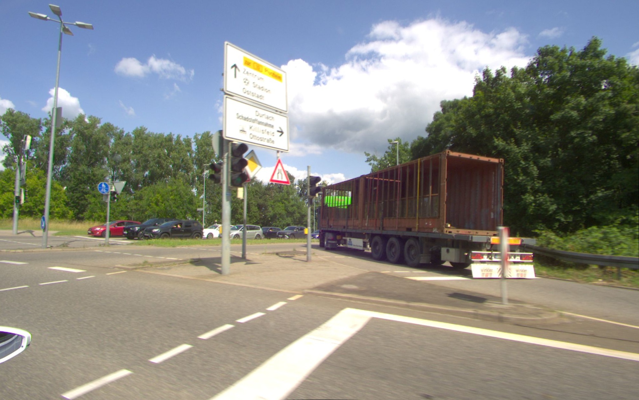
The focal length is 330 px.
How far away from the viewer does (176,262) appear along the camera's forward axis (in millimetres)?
10357

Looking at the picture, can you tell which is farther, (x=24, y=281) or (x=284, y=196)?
(x=284, y=196)

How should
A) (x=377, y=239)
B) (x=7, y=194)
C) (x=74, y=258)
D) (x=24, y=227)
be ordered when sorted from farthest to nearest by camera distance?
(x=7, y=194) → (x=24, y=227) → (x=377, y=239) → (x=74, y=258)

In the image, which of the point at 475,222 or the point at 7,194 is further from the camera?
the point at 7,194

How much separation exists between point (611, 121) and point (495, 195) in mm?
9368

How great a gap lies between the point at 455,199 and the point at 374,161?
23821 mm

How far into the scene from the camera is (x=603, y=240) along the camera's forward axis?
11.1m

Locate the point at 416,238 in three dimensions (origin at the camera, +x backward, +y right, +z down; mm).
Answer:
(-11806, 3502, 1137)

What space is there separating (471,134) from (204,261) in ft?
57.9

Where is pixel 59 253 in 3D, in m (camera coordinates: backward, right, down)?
(-12.72, -10.14, 1.77)

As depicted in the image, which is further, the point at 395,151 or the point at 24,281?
the point at 395,151

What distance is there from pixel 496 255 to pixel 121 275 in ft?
33.1

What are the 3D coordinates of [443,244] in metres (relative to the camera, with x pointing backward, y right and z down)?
(-11.22, 4.25, 1.25)

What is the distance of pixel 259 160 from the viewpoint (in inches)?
380

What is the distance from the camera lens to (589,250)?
10.7 m

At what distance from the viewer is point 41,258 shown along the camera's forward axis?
11227mm

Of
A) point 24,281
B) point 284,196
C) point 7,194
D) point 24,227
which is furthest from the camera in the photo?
point 284,196

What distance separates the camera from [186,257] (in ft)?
42.1

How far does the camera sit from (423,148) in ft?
94.3

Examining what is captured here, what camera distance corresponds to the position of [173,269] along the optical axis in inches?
361

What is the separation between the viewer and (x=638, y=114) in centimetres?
1461

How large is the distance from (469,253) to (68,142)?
96905mm

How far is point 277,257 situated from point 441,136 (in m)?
18.4
